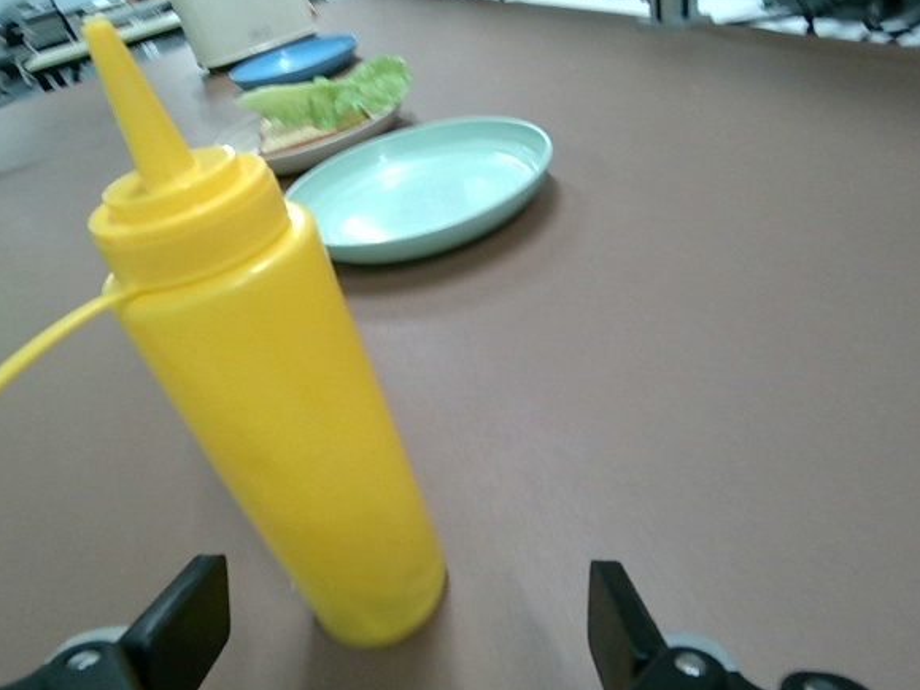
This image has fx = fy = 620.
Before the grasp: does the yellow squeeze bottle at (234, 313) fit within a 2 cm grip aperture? Nope.
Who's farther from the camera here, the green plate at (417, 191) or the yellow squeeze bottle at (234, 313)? green plate
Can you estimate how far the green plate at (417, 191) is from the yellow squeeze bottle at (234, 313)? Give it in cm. 35.7
